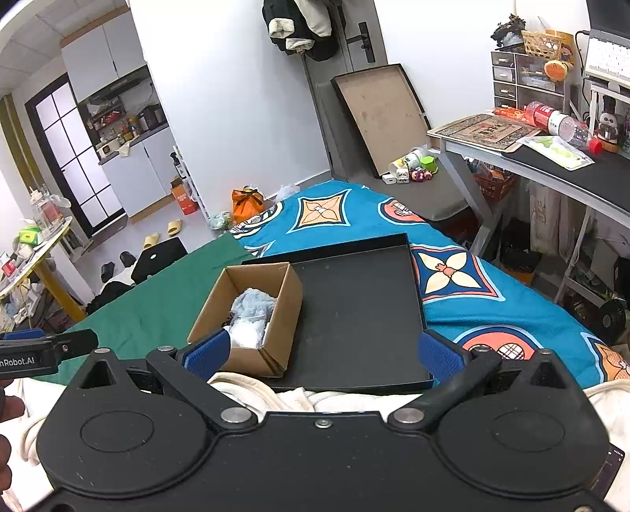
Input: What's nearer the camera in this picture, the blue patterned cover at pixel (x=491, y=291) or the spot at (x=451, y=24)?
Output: The blue patterned cover at pixel (x=491, y=291).
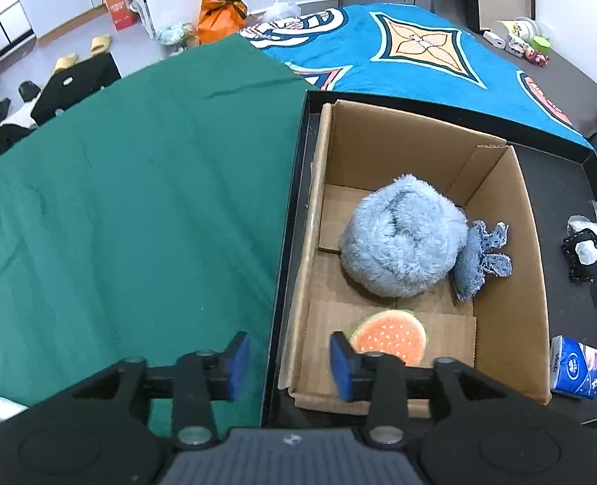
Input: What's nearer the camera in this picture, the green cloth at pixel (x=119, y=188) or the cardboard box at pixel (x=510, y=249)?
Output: The cardboard box.
